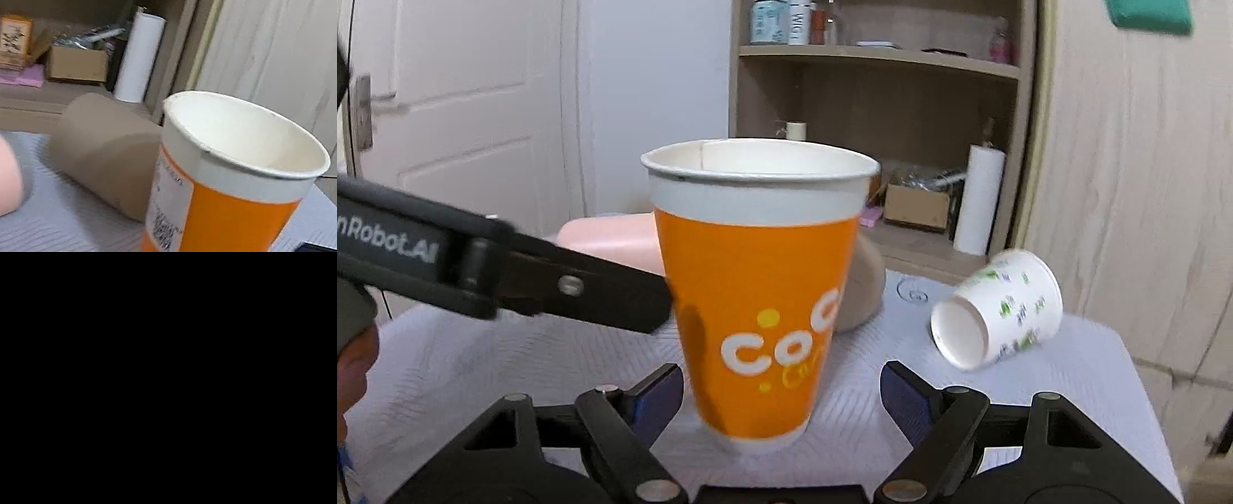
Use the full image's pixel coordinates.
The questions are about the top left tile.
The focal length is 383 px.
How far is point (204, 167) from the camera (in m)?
0.15
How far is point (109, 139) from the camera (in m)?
0.29
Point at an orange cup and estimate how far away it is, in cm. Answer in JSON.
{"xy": [211, 234], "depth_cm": 17.1}
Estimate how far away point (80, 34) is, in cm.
85.5
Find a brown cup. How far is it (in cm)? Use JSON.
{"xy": [103, 157], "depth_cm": 29.2}
